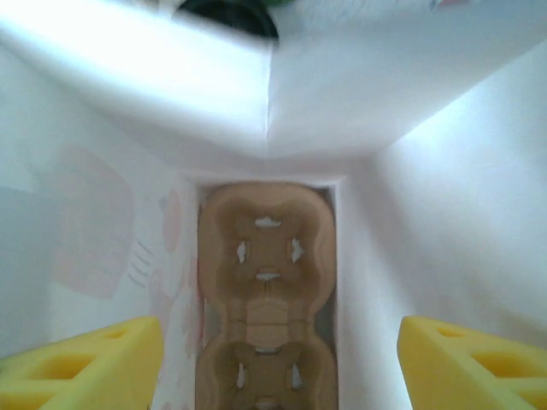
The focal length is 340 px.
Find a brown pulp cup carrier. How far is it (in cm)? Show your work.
Pixel: (267, 290)
Edge pixels: (202, 295), (329, 295)
Size in the image = 329 − 202 = 127 px
Physical size ≈ 9.8 cm
Distance = focal length × physical size ÷ size in the image = 340 × 9.8 ÷ 127 = 26.2 cm
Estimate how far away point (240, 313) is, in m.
0.259
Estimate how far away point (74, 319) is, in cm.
9.8
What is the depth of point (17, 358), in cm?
6.8
